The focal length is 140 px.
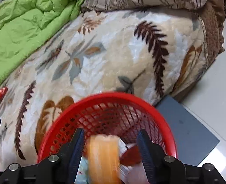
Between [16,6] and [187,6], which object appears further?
[16,6]

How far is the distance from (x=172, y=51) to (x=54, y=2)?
637 mm

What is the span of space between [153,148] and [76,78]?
238mm

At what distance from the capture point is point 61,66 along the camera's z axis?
1.133 feet

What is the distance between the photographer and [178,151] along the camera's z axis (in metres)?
0.274

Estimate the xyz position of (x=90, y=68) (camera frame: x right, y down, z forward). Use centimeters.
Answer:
(-4.7, -5.0, 29.1)

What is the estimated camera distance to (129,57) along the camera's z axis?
0.886ft

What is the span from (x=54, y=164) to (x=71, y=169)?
12 millimetres

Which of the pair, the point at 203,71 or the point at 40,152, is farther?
the point at 203,71

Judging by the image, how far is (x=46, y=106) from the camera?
0.275 m

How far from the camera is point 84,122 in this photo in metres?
0.248

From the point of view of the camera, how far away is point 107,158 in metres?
0.193

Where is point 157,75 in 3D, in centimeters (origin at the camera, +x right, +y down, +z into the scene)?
(9.5, -3.6, 28.6)

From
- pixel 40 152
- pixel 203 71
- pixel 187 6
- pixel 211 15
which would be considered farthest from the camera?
pixel 203 71

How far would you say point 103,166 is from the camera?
188mm

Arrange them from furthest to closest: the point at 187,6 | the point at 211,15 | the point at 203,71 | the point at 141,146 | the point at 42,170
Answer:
the point at 203,71 > the point at 211,15 > the point at 187,6 > the point at 141,146 > the point at 42,170

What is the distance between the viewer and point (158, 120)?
157mm

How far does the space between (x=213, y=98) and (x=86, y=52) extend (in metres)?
0.600

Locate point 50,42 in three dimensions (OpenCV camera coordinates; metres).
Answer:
(-0.293, -0.232, 0.575)

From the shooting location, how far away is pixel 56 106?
0.267 meters

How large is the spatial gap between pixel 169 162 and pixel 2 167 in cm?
38.6

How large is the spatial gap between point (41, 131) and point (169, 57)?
1.030 feet
